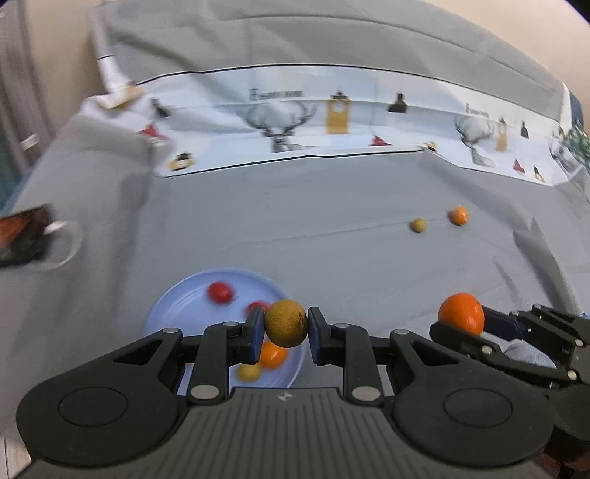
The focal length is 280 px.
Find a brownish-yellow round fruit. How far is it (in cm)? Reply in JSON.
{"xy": [286, 323], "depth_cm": 12.7}
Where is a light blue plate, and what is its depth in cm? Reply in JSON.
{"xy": [177, 306], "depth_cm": 34.6}
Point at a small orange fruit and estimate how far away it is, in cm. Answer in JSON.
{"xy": [458, 216], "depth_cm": 50.1}
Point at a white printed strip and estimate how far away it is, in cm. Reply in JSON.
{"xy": [295, 122], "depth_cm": 63.9}
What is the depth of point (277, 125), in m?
0.637
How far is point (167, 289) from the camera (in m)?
0.341
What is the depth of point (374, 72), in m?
0.559
